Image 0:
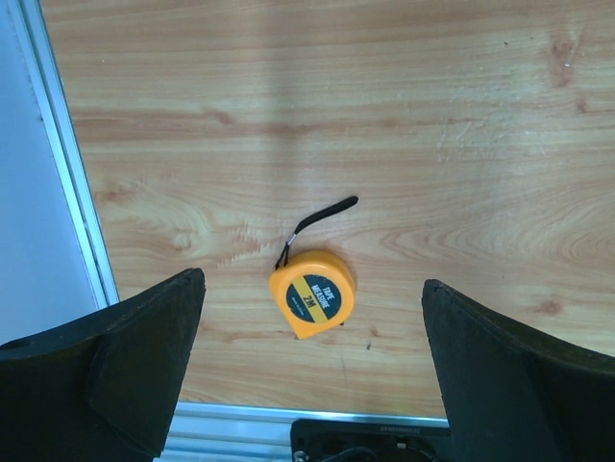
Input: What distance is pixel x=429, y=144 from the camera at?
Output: about 244 mm
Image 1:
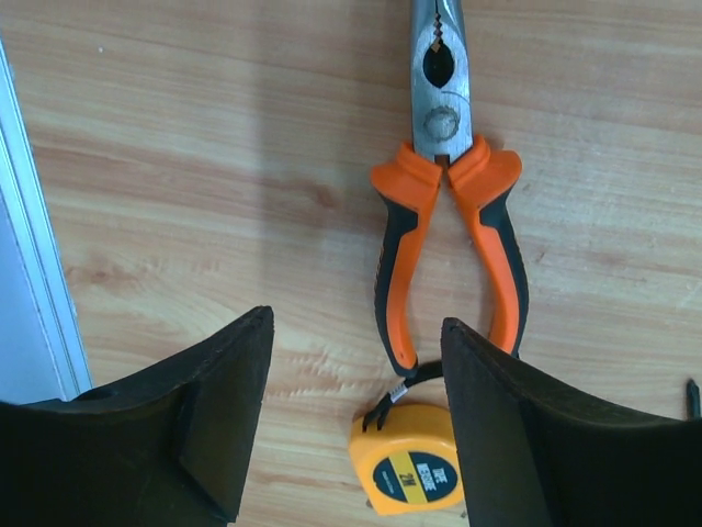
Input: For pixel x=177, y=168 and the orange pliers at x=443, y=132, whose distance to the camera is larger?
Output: pixel x=177, y=168
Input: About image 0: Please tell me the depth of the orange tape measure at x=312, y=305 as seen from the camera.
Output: about 277 mm
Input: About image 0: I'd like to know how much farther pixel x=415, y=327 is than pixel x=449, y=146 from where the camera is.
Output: about 54 mm
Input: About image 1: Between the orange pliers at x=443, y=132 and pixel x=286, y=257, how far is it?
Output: about 81 mm
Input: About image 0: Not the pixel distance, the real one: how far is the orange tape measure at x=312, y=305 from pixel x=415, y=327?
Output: about 87 mm
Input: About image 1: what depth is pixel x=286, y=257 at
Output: about 175 mm
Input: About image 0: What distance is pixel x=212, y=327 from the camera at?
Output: about 322 mm
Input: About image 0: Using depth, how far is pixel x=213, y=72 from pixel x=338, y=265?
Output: about 155 mm
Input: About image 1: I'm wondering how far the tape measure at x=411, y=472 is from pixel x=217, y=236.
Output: about 141 mm
